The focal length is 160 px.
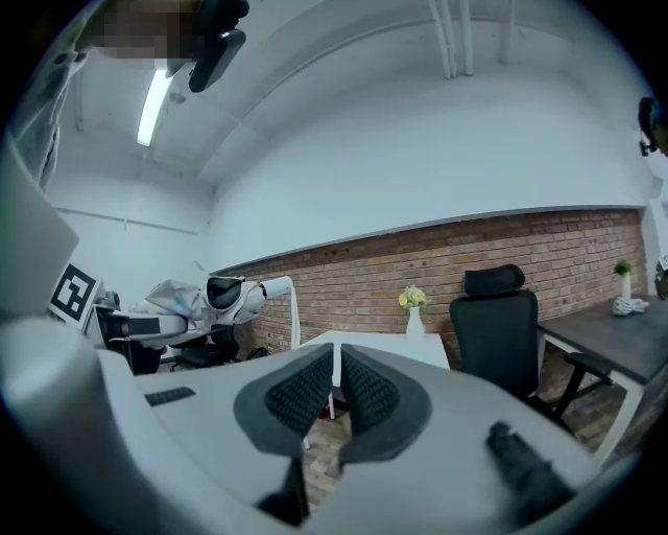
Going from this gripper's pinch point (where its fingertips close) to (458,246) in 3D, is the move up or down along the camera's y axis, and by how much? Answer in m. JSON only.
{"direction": "up", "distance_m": 0.198}

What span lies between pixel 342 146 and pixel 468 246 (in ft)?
3.855

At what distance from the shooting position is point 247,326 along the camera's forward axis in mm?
1854

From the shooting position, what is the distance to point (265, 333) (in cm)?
164.8

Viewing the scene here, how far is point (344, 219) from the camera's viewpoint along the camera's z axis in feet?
3.444

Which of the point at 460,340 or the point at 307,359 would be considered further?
the point at 460,340

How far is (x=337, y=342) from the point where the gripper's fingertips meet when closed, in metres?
0.942

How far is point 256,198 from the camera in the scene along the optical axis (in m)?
1.677

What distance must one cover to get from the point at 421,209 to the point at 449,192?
194mm

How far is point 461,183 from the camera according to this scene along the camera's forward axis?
68.4cm

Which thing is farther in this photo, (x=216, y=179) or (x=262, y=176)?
(x=216, y=179)

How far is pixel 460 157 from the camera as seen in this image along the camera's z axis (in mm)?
675

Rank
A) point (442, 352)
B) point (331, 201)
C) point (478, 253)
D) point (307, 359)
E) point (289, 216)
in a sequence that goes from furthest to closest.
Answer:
point (289, 216) → point (331, 201) → point (478, 253) → point (442, 352) → point (307, 359)

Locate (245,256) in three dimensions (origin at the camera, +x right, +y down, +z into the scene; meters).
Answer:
(-1.048, -0.157, 1.681)

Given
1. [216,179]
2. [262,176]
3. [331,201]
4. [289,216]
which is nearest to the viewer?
[331,201]

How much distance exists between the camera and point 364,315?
1083mm

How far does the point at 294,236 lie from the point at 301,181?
0.526m

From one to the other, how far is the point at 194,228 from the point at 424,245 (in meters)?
3.600

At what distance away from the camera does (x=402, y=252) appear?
3.214 ft

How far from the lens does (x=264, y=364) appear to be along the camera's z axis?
7.4 cm

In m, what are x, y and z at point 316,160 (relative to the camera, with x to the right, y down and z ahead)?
(-0.170, -0.969, 1.223)

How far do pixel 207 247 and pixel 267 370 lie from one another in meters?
3.499

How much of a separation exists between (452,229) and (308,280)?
114.7 cm

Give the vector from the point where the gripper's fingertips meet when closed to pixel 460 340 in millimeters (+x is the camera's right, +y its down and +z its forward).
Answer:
(632, 298, 523)

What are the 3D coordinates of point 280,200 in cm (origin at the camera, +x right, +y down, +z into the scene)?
(-54.9, -68.8, 142.8)

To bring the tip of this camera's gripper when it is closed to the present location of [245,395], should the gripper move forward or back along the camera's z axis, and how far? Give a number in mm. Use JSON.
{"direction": "back", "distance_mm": 58}

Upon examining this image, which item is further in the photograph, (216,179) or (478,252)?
(216,179)
